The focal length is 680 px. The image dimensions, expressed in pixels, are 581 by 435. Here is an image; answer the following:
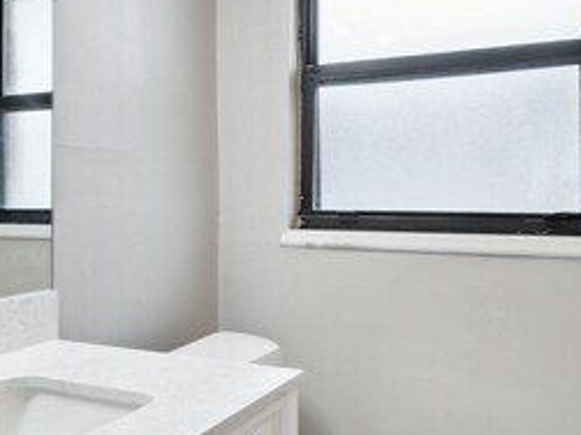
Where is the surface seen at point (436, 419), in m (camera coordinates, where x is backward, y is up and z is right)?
(-1.93, -0.54, 0.38)

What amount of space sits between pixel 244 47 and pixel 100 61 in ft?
2.00

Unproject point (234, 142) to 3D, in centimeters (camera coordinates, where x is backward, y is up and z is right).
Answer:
(-213, 24, -18)

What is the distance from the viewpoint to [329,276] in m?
2.02

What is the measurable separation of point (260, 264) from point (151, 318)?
42cm

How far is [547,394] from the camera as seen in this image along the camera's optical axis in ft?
6.02

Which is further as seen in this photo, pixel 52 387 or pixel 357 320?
pixel 357 320

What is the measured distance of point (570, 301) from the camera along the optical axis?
181 centimetres

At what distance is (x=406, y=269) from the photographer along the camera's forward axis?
76.5 inches

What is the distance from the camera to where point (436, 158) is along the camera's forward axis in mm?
2010

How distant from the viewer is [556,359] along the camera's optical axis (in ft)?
5.98

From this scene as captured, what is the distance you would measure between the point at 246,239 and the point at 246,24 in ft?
2.18

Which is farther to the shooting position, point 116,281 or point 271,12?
point 271,12

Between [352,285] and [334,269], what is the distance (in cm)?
7

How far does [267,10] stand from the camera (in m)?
2.08

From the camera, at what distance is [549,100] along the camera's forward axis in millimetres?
1900

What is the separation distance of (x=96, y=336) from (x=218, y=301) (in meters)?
0.61

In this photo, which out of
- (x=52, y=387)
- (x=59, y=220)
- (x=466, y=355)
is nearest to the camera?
(x=52, y=387)

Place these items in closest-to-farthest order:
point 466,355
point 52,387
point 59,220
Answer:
point 52,387
point 59,220
point 466,355

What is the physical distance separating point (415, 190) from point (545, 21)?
1.80ft

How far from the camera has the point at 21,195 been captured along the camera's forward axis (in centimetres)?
139

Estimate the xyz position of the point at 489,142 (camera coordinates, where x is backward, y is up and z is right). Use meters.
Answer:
(-1.95, 0.21, 0.52)
